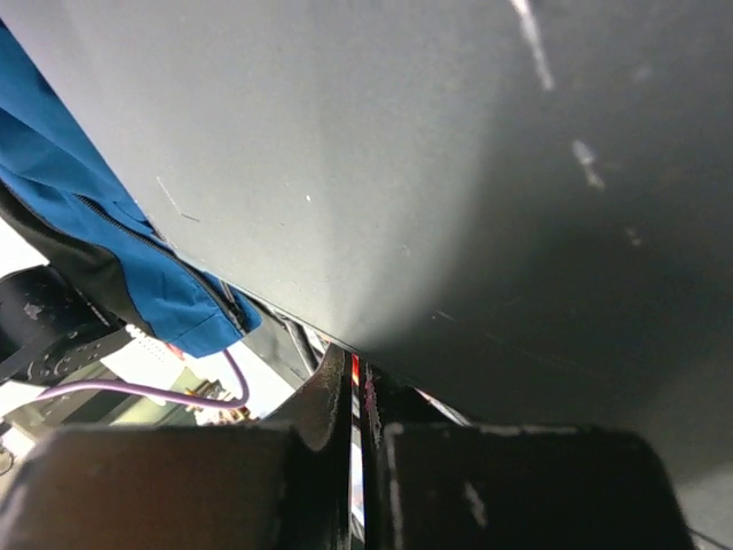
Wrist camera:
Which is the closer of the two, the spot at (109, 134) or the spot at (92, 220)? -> the spot at (109, 134)
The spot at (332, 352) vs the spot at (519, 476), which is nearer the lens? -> the spot at (519, 476)
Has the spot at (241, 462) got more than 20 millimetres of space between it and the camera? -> yes
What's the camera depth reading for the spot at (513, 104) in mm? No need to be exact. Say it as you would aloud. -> forty-eight millimetres
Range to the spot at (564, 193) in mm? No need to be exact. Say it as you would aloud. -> fifty-two millimetres
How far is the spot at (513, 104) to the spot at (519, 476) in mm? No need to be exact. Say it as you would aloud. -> thirty-seven millimetres
